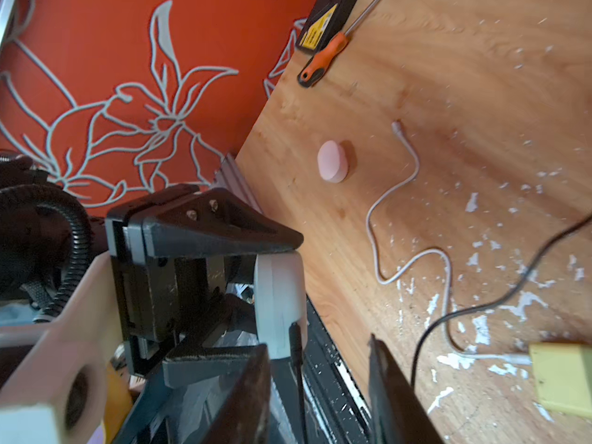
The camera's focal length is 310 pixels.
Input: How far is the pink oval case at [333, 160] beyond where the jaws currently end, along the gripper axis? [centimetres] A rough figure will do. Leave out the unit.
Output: 35
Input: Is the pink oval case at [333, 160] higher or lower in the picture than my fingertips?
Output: higher
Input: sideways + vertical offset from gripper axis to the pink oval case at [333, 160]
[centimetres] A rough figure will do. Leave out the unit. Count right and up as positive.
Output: [1, -9]
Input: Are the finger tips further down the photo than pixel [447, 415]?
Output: no
